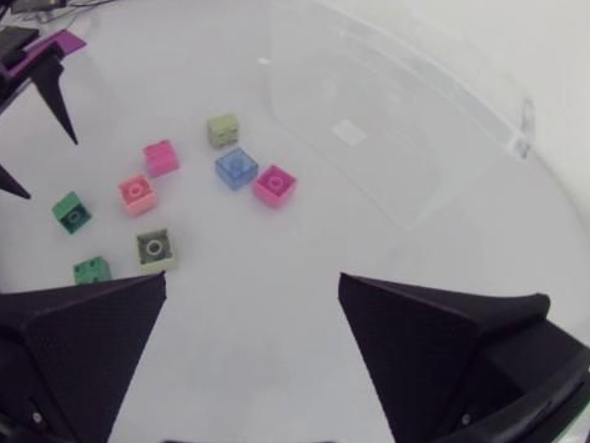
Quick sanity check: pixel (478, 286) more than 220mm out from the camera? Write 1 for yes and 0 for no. 1
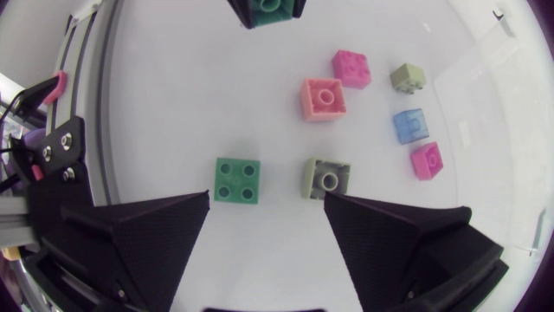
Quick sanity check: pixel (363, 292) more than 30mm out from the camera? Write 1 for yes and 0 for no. 1
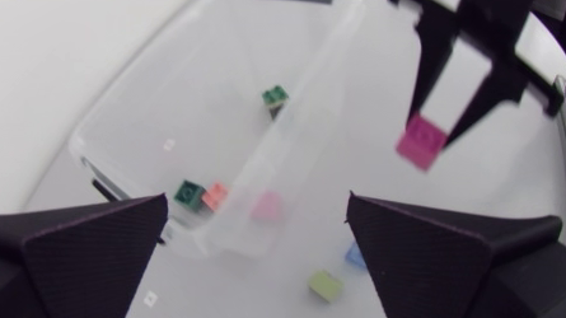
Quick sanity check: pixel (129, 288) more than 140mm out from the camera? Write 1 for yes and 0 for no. 0
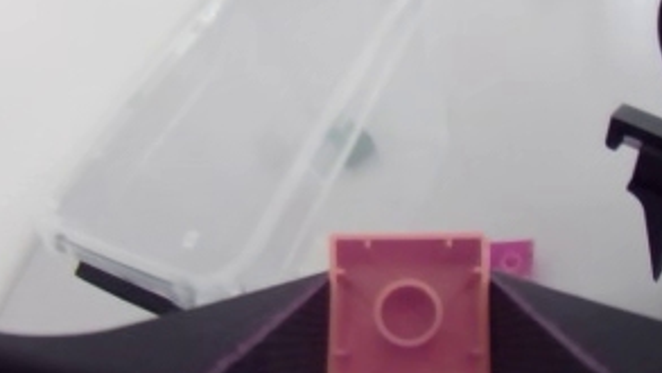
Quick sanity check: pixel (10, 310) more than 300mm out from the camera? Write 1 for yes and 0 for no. 1
